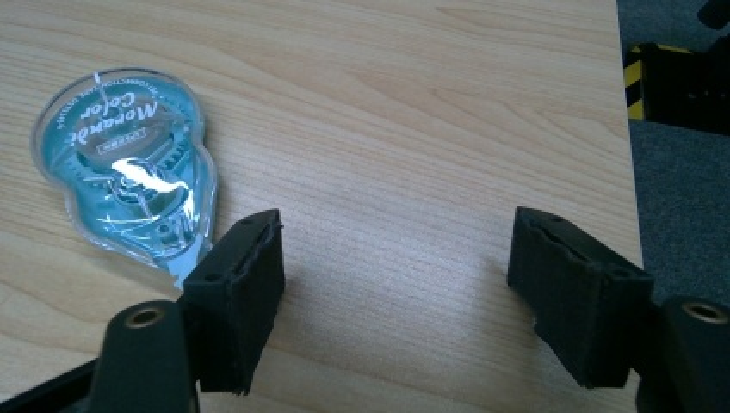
Judging from the image, how far is the point at <565, 341> from the point at <372, 341> (metres)? Reply in plain English.
Straight-line distance, the point at <565, 341> to the point at <372, 341>: 0.05 meters.
Do you think the point at <565, 341> or the point at <372, 341> is closer to the camera? Use a full sentence.
In this photo, of the point at <565, 341> and the point at <372, 341>, the one closer to the camera is the point at <565, 341>.
The point at <293, 327> or the point at <534, 18>: which one is farther away from the camera? Use a full sentence.
Of the point at <293, 327> and the point at <534, 18>, the more distant from the viewpoint is the point at <534, 18>.
